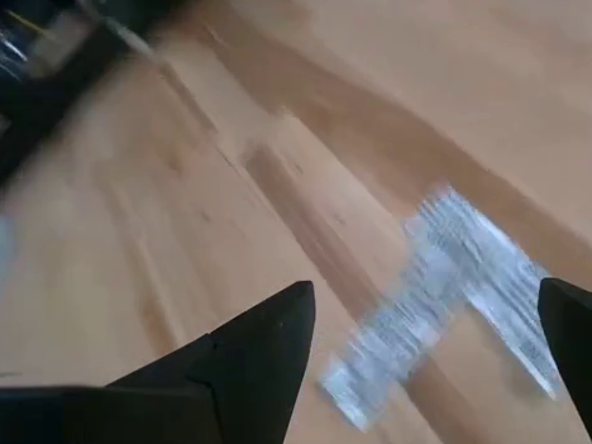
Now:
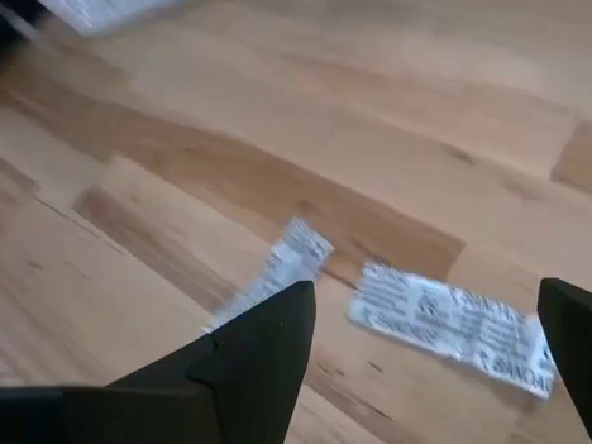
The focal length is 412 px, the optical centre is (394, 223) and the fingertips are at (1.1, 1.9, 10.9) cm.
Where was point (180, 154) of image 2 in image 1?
[347, 119]
